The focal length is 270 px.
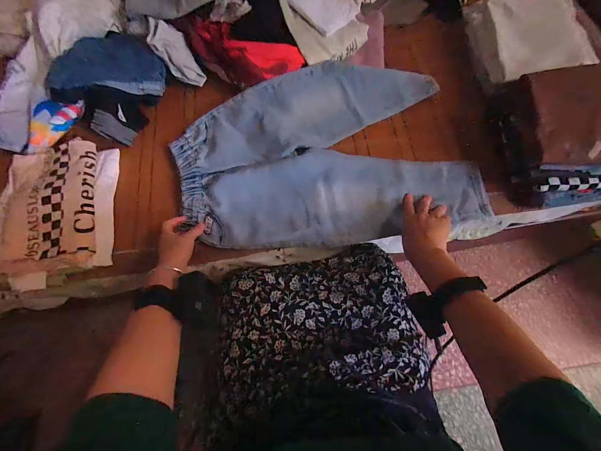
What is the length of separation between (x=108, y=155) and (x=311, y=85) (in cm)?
51.2

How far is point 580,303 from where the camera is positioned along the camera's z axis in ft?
2.899

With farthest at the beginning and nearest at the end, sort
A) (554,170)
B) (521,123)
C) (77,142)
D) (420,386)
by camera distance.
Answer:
(77,142), (521,123), (554,170), (420,386)

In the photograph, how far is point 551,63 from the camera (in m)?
0.602

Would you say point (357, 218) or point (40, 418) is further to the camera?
point (40, 418)

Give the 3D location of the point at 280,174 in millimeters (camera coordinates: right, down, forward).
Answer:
(-43, -111, 600)

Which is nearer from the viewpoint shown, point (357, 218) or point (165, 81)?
point (357, 218)

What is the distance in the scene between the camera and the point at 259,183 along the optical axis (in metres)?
0.590

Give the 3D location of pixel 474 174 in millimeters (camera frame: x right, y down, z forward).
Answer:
(376, -111, 588)

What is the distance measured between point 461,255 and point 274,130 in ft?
2.493

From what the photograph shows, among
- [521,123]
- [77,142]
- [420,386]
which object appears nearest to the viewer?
[420,386]

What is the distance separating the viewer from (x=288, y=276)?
0.538 meters

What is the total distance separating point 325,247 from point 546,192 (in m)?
0.443

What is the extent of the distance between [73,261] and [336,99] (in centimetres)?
66.9

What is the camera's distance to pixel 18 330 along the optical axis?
671 millimetres

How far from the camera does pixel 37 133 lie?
2.091ft

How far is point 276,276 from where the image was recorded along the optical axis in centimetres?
53.7

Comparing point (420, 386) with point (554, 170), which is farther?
point (554, 170)

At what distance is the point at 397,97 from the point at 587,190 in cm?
42.6

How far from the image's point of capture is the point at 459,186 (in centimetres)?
58.7

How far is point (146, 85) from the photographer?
0.648 meters

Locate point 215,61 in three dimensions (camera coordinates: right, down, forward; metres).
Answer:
(-0.215, -0.415, 0.687)

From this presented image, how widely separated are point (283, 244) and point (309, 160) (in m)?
0.198
